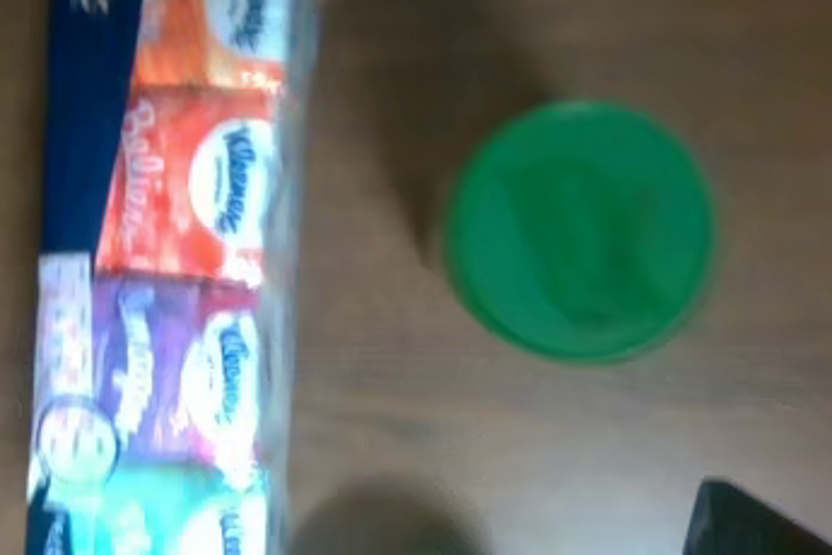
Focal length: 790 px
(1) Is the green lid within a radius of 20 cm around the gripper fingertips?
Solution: Yes.
